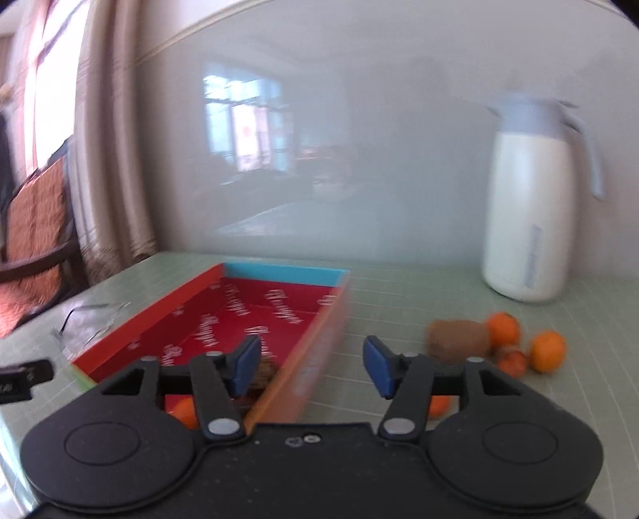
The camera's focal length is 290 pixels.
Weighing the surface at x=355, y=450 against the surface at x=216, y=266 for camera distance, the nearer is the surface at x=355, y=450.
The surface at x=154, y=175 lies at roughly 669 mm from the camera.
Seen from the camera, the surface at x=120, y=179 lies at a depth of 614 mm.
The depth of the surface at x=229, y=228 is 630 mm.
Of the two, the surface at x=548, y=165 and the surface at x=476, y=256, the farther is the surface at x=476, y=256.
